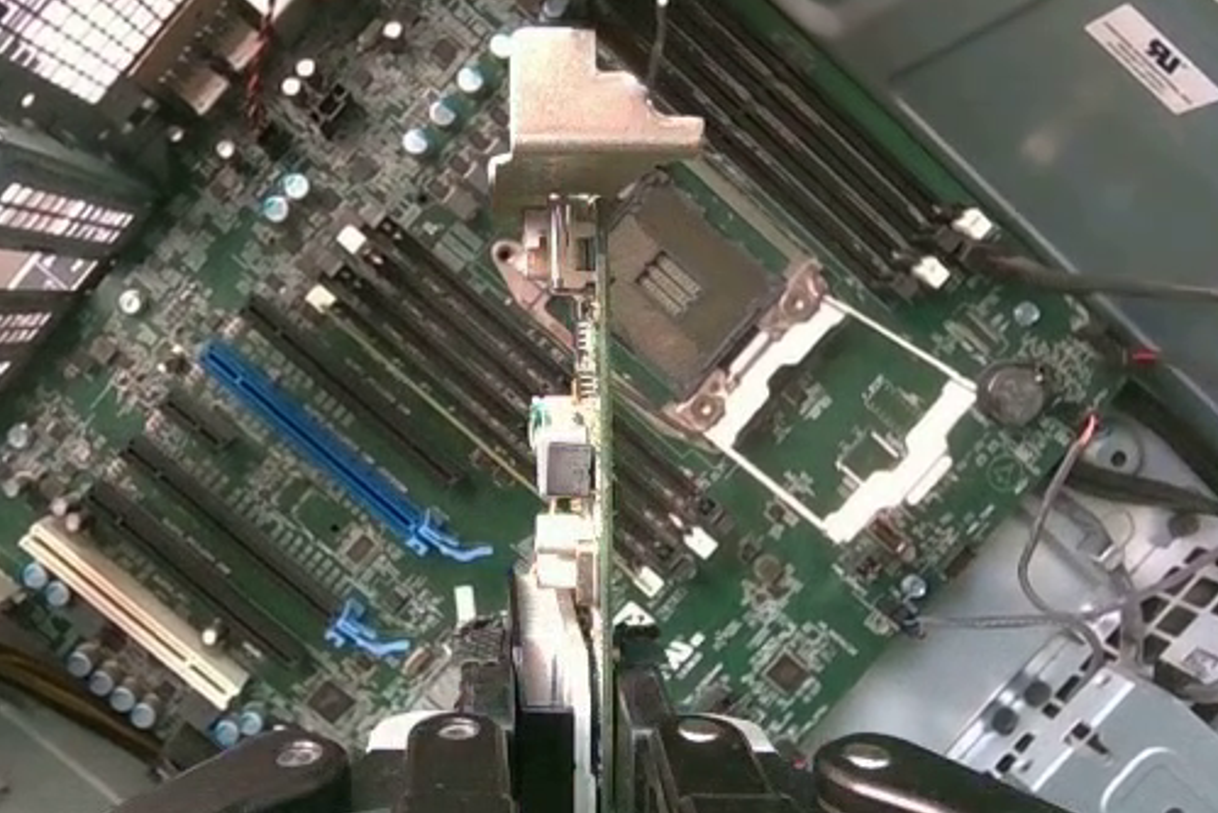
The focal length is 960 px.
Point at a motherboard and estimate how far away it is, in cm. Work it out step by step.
Pixel: (277, 423)
Edges: (176, 135), (864, 665)
Apparent size = √((864 - 176)² + (665 - 135)²) = 868 px
Real size ≈ 29.4 cm
Depth = focal length × real size / apparent size = 960 × 29.4 / 868 = 32.5 cm
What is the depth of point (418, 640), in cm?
32.7
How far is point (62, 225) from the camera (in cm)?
26.0
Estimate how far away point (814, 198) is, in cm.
31.9
